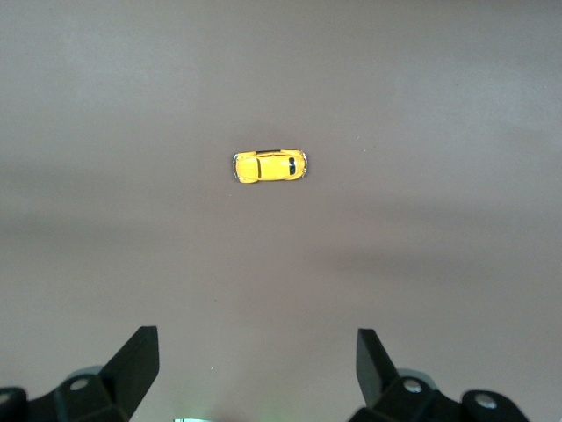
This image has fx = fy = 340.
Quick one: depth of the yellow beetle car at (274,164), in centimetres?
Close to 49.9 cm.
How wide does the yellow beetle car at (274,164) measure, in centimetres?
That'd be about 4.7 cm.
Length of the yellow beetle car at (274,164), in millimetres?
Best guess, 112 mm.
